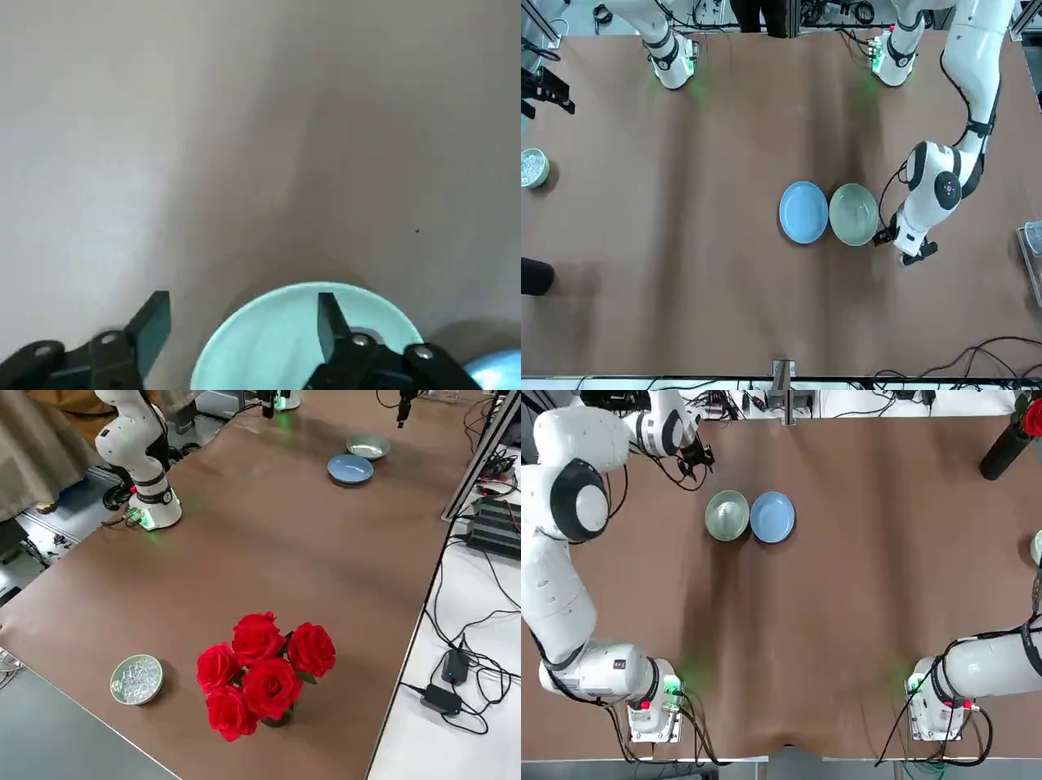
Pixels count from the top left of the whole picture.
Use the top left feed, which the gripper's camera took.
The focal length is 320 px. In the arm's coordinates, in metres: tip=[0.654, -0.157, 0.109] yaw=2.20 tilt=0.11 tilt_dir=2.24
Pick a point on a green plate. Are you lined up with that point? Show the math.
Green plate: at (268, 345)
Where the gripper would land: (239, 243)
Error right in the picture ≈ 0.024 m
Error up in the picture ≈ -0.091 m
Picture right, in the arm's axes = (cos(yaw), sin(yaw)) = (cos(2.20), sin(2.20)) = (-0.589, 0.808)
Picture up, in the arm's axes = (-sin(yaw), cos(yaw)) = (-0.808, -0.589)
Move = error right * picture right + error up * picture up = 0.024 * (-0.589, 0.808) + (-0.091) * (-0.808, -0.589) = (0.059, 0.073) m
New position = tip + move = (0.654, -0.157) + (0.059, 0.073) = (0.713, -0.084) m
Length of the move = sqrt(0.059^2 + 0.073^2) = 0.094 m
Lined up (within 0.02 m)? 0.094 >= 0.02, so no
